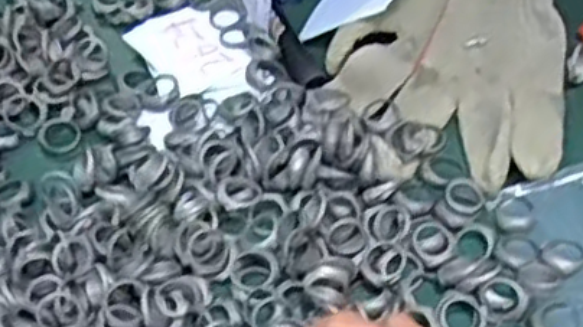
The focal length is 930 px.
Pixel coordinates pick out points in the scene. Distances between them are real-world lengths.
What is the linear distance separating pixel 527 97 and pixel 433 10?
4.06 inches

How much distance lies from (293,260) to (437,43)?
17.2 centimetres

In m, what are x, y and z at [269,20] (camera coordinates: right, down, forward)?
(-0.013, -0.089, 0.587)

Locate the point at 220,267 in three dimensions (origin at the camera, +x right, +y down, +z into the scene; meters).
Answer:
(-0.036, 0.053, 0.480)

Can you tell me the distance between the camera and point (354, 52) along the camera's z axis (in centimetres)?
54.6

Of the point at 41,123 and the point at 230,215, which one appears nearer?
the point at 230,215

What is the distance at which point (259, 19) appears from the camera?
593 mm

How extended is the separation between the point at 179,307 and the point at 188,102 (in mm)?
137

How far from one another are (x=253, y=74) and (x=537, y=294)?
22.8 centimetres

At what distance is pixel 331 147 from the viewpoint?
504 mm

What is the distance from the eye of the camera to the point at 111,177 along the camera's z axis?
53.2cm

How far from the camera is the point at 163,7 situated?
2.075ft

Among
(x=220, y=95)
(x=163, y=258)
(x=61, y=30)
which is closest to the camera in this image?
(x=163, y=258)

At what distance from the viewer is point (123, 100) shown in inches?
22.59

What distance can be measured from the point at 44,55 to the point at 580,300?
0.364 meters

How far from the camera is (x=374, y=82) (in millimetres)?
535

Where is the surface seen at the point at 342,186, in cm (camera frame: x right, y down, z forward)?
(2.8, 1.2, 49.8)

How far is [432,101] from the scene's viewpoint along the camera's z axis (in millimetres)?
530

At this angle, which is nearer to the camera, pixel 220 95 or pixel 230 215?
pixel 230 215

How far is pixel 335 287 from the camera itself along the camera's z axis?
17.83 inches

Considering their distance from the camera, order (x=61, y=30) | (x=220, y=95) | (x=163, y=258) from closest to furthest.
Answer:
(x=163, y=258) < (x=220, y=95) < (x=61, y=30)
